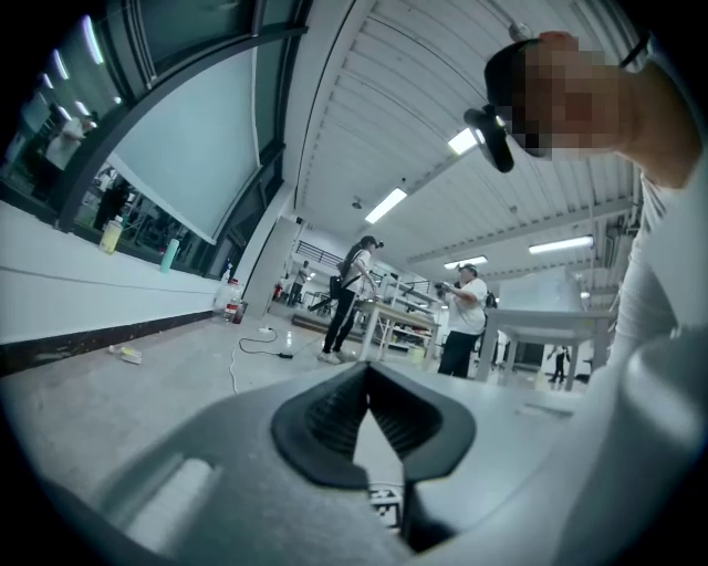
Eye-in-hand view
Of the two, the surface at x=451, y=161 and the surface at x=361, y=350, the one nearest the camera is the surface at x=361, y=350.
Seen from the camera, the surface at x=472, y=156 lies at a depth of one hundred fifty centimetres.
The depth of the surface at x=297, y=212 is three hundred ninety centimetres.
The depth of the surface at x=281, y=305 minus the depth of the surface at x=509, y=203 comes out to one hundred forty-five centimetres.
